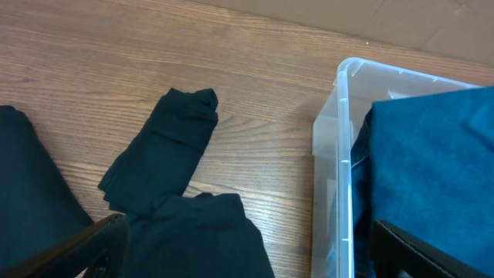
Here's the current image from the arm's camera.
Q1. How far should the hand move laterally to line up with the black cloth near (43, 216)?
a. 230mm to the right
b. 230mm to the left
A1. b

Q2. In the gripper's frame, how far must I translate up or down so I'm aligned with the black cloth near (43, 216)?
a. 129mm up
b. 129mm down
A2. b

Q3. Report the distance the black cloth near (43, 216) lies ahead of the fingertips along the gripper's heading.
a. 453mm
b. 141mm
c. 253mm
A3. b

